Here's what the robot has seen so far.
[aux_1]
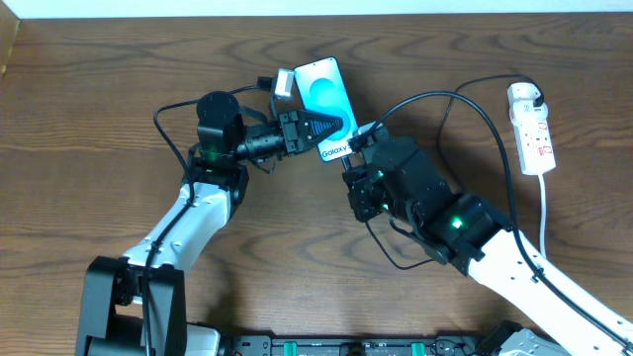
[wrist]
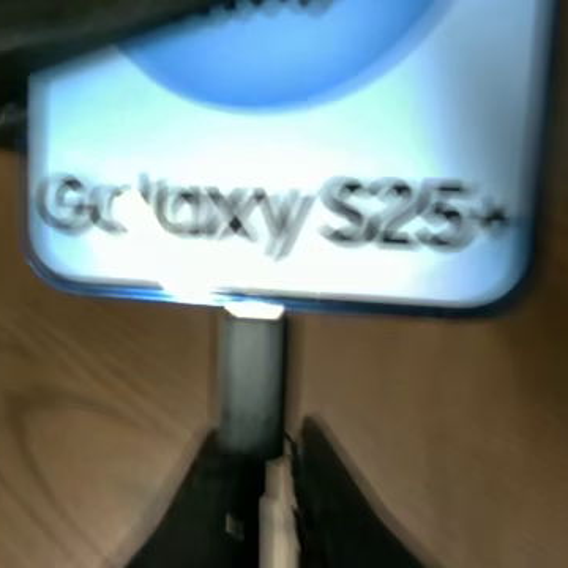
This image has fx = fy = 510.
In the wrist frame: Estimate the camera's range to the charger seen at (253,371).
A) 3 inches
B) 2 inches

A) 3 inches

